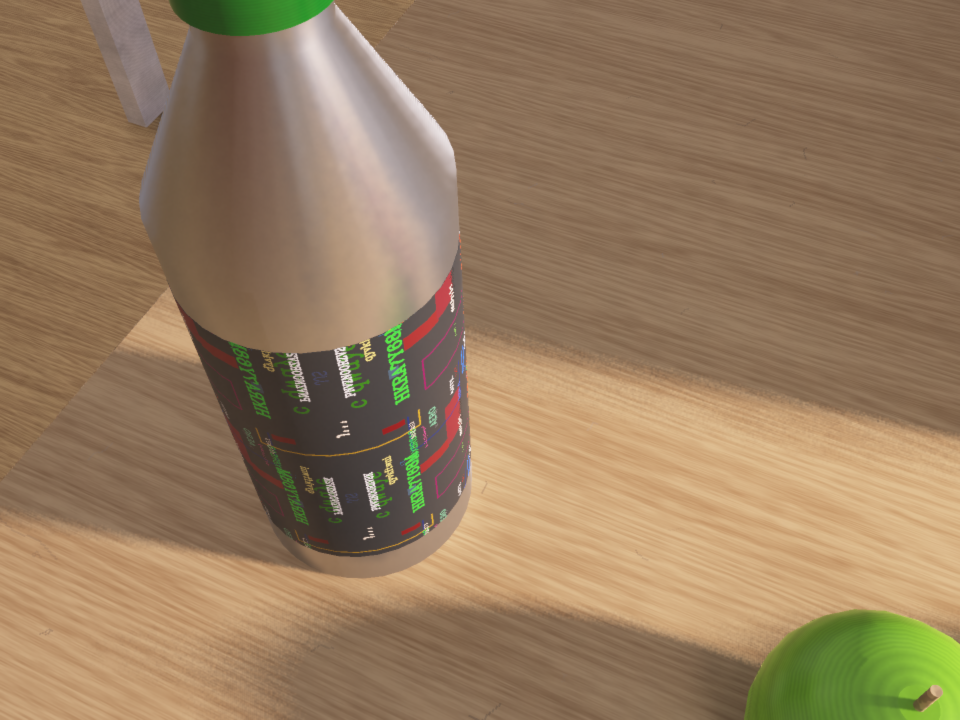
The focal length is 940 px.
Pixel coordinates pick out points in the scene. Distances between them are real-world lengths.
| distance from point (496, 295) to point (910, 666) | 0.190 m |
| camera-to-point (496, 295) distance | 0.349 m |
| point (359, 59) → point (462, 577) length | 0.163 m |
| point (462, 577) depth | 0.282 m |
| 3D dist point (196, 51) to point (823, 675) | 0.184 m |
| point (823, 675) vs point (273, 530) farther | point (273, 530) |
